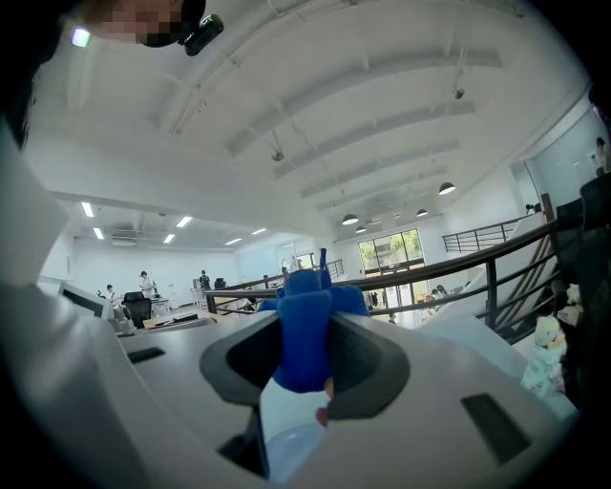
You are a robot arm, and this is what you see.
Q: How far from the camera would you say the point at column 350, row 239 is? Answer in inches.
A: about 261.4 inches
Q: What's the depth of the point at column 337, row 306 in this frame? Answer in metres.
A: about 0.100 metres
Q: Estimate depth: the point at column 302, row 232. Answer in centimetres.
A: about 497.7 centimetres
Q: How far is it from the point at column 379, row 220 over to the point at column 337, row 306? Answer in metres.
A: about 7.016 metres
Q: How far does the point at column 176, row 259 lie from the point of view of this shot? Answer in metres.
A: about 4.046 metres
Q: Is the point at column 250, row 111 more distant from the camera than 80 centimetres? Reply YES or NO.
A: YES
